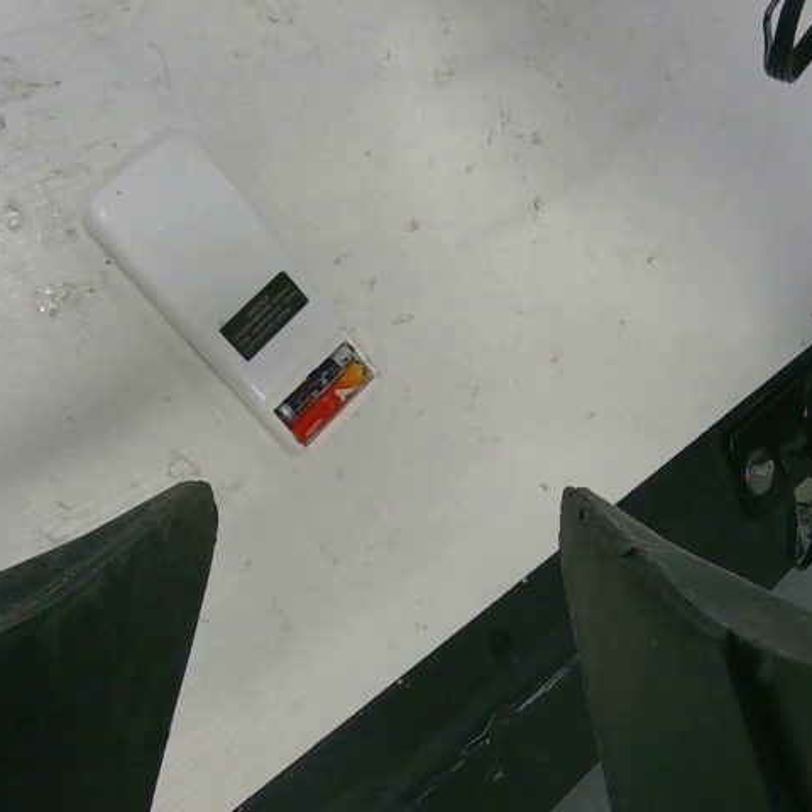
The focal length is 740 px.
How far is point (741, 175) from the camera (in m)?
0.471
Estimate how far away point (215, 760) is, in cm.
31.5
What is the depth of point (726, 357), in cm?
47.3
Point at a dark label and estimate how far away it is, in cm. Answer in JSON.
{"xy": [278, 303], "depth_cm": 29.8}
